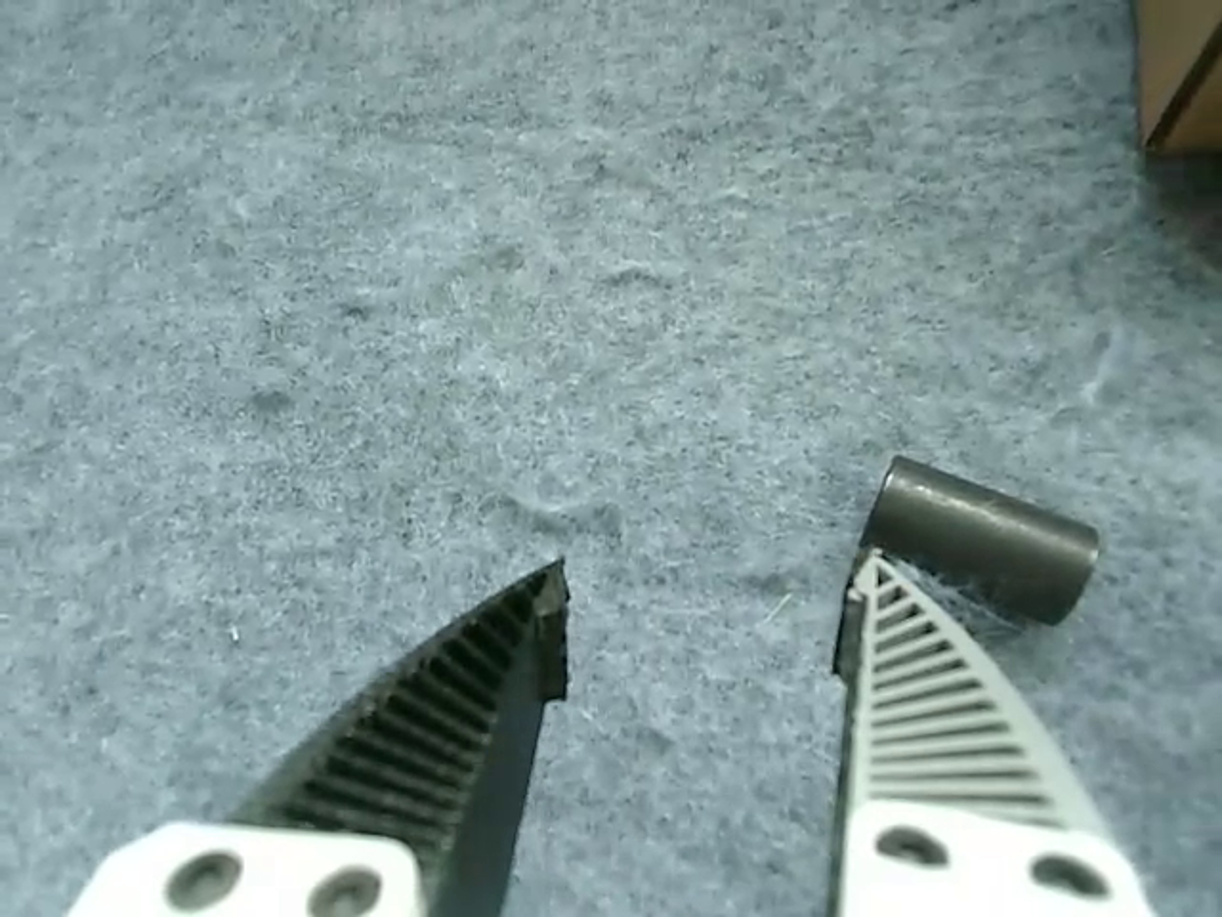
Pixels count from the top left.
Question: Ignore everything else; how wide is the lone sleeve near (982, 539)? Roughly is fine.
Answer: ~18 mm

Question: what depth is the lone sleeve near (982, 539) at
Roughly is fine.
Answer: ~141 mm

